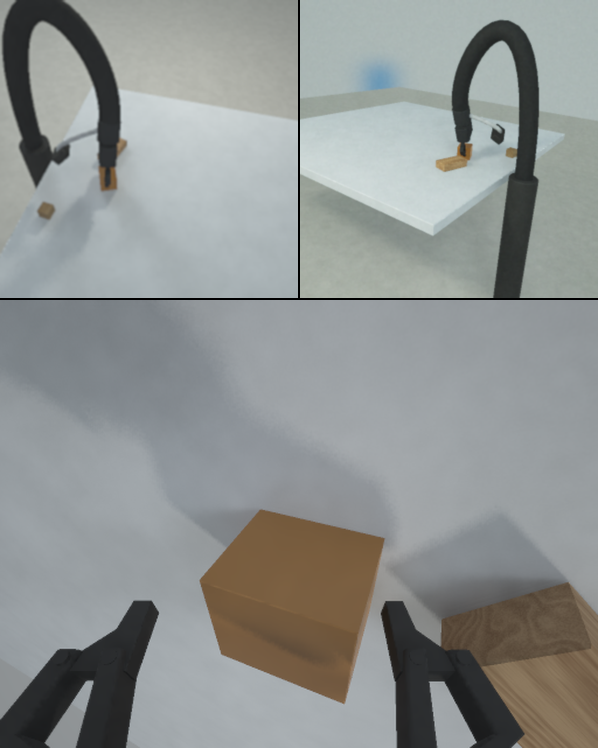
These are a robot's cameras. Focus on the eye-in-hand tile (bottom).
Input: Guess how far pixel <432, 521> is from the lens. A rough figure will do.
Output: approx. 11 centimetres
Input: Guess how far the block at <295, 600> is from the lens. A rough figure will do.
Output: approx. 10 centimetres
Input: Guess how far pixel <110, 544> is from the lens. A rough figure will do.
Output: approx. 21 centimetres
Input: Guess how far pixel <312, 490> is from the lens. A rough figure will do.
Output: approx. 12 centimetres
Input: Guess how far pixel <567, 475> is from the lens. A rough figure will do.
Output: approx. 9 centimetres
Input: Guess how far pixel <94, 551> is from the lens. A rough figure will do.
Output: approx. 23 centimetres
